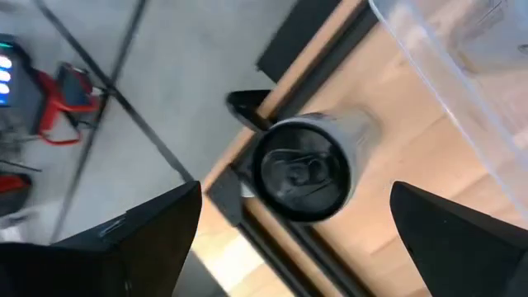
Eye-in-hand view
Going 2 inches along the direction the fingers point: short of the upright silver-topped can at column 305, row 168 still?
Answer:
No.
